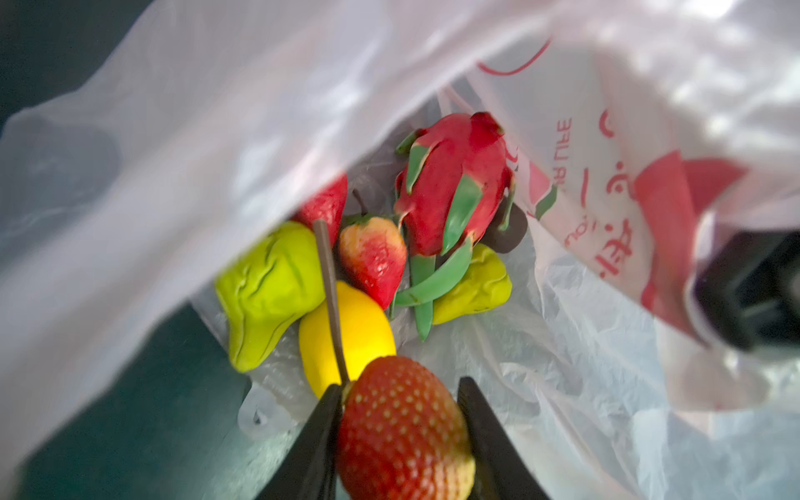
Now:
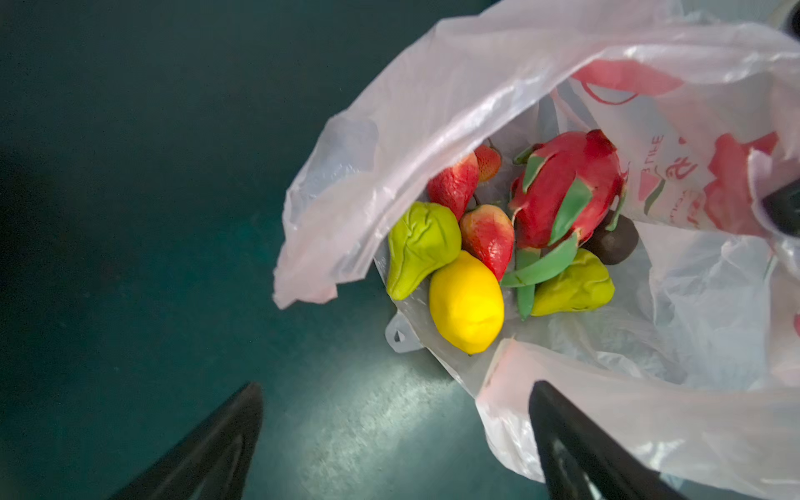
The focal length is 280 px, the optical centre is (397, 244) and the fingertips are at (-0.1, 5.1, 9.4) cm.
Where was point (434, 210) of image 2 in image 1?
[283, 239]
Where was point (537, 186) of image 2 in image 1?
[422, 184]
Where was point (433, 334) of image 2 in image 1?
[310, 398]
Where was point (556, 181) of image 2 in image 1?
[443, 177]
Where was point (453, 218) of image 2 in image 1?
[313, 245]
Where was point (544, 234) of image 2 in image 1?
[436, 240]
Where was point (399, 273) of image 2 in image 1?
[242, 335]
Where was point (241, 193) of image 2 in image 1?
out of view
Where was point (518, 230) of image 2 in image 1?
[407, 237]
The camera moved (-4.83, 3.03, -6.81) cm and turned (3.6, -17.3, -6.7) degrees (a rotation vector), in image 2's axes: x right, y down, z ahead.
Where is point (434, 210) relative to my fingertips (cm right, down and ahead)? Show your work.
Same point in image 1: (283, 239)
Lens distortion: small
Without the rotation = (283, 239) rotated by (-3.6, 17.3, 6.7) degrees = (373, 249)
Shift in x = 373 - 434 = -61 px
Pixels from centre = 373 - 397 = -24 px
Depth = (focal length * move right - pixels from centre * move ahead) / shift = (280 * (-4.83) - (-24) * (-6.81)) / (-61) = (-1352.4 - 163.44) / (-61) = -1515.84 / (-61) = 24.8 cm
Right of the camera ≈ 3.3 cm
Down from the camera ≈ -2.8 cm
From the fingertips = (right, down, depth) - fingertips = (3.3, -2.8, 24.8) - (-0.1, 5.1, 9.4) = (3.4, -7.9, 15.4) cm
Between the fingers? no
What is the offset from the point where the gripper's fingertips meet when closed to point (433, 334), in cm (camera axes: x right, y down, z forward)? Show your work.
Same point in image 1: (310, 398)
Lens distortion: small
Without the rotation = (310, 398) rotated by (-3.6, 17.3, 6.7) degrees = (378, 406)
Shift in y = 406 - 334 = 72 px
Pixels from centre = 406 - 244 = 162 px
Depth = (focal length * move down - pixels from centre * move ahead) / shift = (280 * 3.03 - 162 * (-6.81)) / 72 = (848.4 - (-1103.22)) / 72 = 1951.62 / 72 = 27.1 cm
Right of the camera ≈ 3.5 cm
Down from the camera ≈ 8.1 cm
From the fingertips = (right, down, depth) - fingertips = (3.5, 8.1, 27.1) - (-0.1, 5.1, 9.4) = (3.6, 3.0, 17.7) cm
Between the fingers? no
